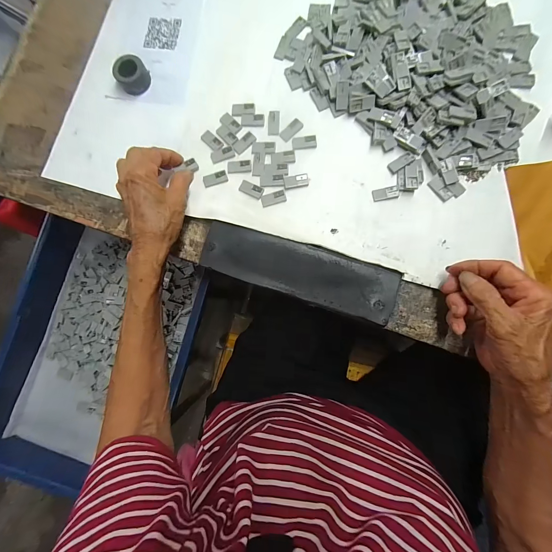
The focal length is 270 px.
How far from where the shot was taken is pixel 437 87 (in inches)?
11.67

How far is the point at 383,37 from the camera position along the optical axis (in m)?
0.31

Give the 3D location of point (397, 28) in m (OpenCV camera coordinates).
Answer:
(0.139, -0.285, 0.312)

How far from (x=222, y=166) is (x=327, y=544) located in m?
0.36

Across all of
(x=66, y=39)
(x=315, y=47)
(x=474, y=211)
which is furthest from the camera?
(x=66, y=39)

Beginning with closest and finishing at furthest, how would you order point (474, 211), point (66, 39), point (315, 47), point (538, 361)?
point (538, 361)
point (474, 211)
point (315, 47)
point (66, 39)

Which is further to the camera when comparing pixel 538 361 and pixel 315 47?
pixel 315 47

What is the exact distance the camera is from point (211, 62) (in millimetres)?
343

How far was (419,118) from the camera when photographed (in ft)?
0.98

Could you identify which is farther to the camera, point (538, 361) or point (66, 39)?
point (66, 39)

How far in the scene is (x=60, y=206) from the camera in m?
0.33

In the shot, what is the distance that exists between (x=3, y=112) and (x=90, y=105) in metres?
0.12

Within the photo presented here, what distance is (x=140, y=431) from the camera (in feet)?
0.87

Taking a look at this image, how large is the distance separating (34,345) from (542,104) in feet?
2.67

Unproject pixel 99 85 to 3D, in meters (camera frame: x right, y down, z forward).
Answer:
(-0.229, -0.247, 0.352)

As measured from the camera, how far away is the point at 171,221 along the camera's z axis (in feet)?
0.87

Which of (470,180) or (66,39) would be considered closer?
(470,180)

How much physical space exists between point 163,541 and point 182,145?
0.36 meters

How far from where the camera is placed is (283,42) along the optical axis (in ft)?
1.11

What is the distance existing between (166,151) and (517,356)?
37.9 cm

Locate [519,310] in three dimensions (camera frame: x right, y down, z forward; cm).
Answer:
(20.3, 2.9, 22.6)

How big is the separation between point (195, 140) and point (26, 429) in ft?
1.94

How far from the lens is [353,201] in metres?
0.31
